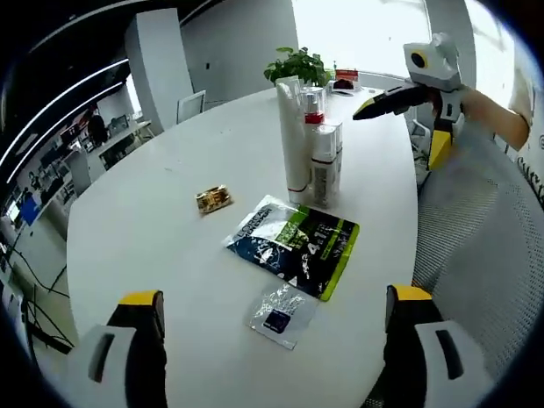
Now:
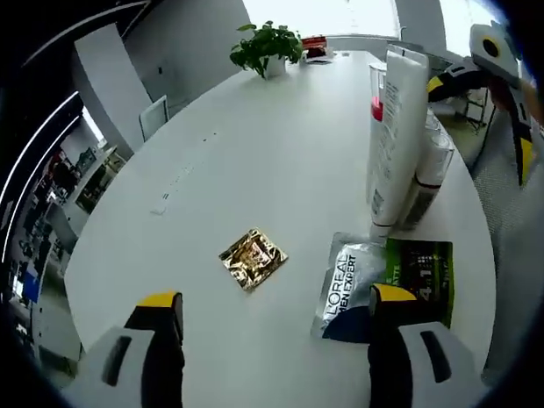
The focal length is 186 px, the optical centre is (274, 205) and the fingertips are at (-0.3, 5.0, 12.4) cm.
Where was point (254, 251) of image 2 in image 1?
[216, 195]
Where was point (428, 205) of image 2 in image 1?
[327, 182]
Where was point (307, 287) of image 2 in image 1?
[235, 218]
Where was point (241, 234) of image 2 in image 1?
[215, 187]
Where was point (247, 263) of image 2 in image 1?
[210, 200]
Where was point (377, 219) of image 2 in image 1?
[288, 185]
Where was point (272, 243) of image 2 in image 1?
[229, 193]
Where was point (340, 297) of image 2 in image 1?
[249, 228]
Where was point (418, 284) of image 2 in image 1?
[310, 240]
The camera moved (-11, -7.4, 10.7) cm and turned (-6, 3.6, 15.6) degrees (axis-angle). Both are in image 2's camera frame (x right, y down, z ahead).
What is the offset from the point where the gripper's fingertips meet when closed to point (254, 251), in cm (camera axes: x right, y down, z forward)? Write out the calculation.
Match in image 1: (216, 195)
Lens distortion: small
With the camera's turn undone = (216, 195) rotated by (6, -3.6, -15.6) degrees = (199, 193)
Shift in y = 193 − 251 = -58 px
Pixels from centre = 193 − 205 = -12 px
Depth = (focal length × move down − pixels from centre × move ahead) ÷ shift = (186 × (-7.4) − (-12) × 10.7) ÷ (-58) = (-1376.4 − (-128.4)) ÷ (-58) = -1248 ÷ (-58) = 21.5 cm
Right of the camera ≈ -2.5 cm
Down from the camera ≈ 5.5 cm
Offset = (right, down, depth) − fingertips = (-2.5, 5.5, 21.5) − (-0.3, 5.0, 12.4) = (-2.2, 0.5, 9.1) cm
Is that point where the fingertips would close? no
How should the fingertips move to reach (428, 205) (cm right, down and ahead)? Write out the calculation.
Match in image 1: (327, 182)
Lens distortion: too large to triangulate
Depth ≈ 13.3 cm
Right of the camera ≈ 14.8 cm
Down from the camera ≈ 0.1 cm
Offset = (right, down, depth) − fingertips = (14.8, 0.1, 13.3) − (-0.3, 5.0, 12.4) = (15.1, -4.9, 0.9) cm
Is that point where the fingertips would close? no
